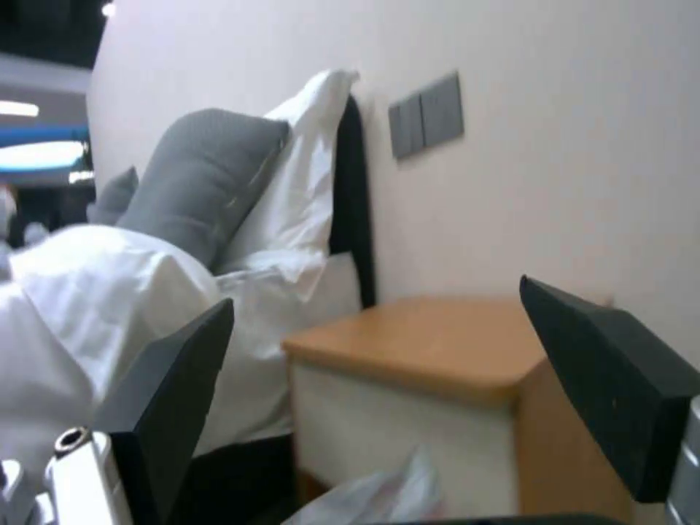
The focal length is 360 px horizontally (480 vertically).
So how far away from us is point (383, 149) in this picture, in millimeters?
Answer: Approximately 857 millimeters.
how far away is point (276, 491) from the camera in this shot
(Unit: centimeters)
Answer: 71.0 centimeters or so.
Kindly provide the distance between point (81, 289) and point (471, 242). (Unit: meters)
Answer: Roughly 0.643 meters in a straight line.
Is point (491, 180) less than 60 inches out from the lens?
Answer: Yes.
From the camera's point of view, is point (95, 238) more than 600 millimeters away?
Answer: No.
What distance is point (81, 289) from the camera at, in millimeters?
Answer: Maybe 405 millimeters.
